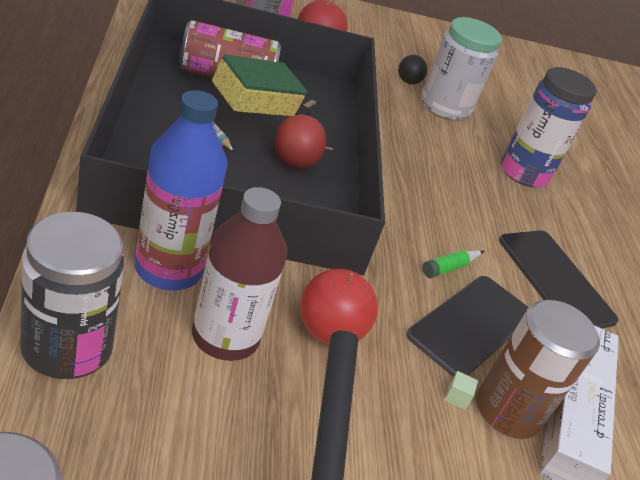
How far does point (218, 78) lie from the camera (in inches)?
35.65

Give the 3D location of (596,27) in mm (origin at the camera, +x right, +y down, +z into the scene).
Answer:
(1139, -876, 3328)

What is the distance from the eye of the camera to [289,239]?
0.82m

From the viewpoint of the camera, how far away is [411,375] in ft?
2.50

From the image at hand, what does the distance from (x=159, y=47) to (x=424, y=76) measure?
1.247ft

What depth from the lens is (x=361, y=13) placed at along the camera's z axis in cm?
133.8

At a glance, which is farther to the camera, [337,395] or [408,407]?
[408,407]

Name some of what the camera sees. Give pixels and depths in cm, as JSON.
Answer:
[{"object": "box", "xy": [584, 421], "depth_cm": 71.9}, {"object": "ball", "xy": [412, 69], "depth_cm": 116.5}]

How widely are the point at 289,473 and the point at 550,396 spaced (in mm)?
232

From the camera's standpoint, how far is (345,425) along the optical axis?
56.1cm

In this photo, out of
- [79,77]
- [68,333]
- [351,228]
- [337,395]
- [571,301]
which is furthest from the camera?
[79,77]

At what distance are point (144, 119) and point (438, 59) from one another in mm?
415

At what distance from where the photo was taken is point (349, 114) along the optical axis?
108.2cm

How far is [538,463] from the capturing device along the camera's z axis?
722 mm

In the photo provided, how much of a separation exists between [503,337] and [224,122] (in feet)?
1.40

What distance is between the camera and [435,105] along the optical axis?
44.56 inches

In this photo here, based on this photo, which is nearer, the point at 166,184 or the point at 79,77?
the point at 166,184

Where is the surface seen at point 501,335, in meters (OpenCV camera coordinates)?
(0.185, 0.097, 0.823)
